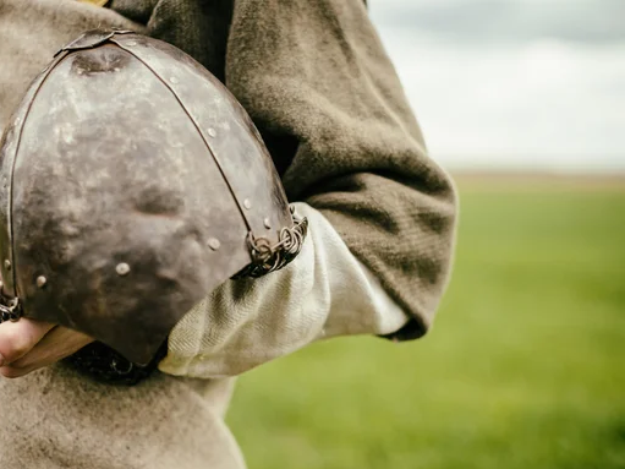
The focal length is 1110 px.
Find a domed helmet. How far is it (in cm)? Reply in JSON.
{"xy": [130, 195], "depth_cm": 84.6}
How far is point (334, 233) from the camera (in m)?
1.02
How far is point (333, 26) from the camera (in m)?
1.07
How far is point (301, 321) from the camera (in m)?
1.01
